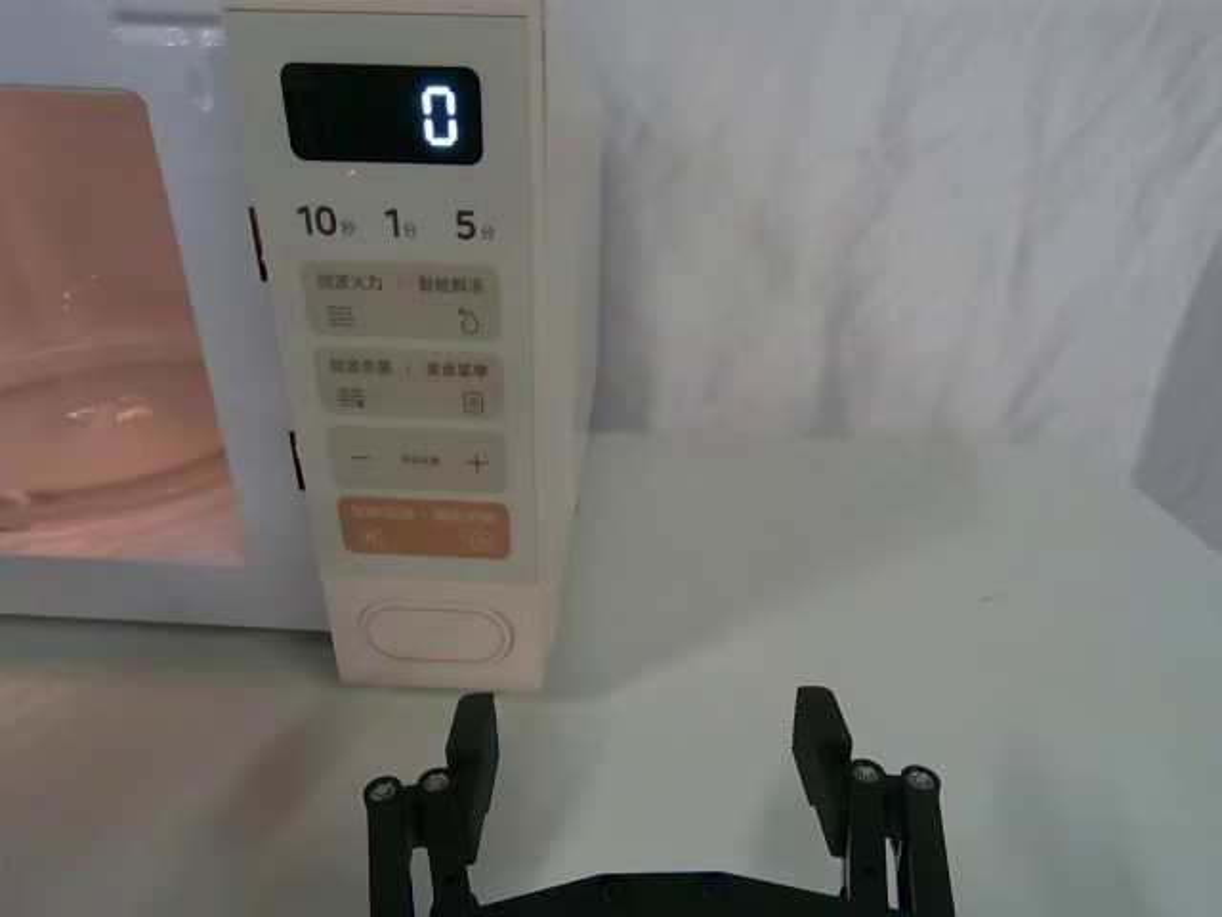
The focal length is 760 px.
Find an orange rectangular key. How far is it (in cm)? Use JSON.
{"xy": [424, 526], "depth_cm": 25.9}
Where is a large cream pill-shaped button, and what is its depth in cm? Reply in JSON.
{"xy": [436, 631], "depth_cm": 28.1}
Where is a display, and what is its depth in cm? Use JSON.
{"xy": [382, 115], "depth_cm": 20.0}
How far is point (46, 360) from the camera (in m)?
0.48
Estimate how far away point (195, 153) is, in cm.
20.7
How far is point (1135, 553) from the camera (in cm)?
42.3
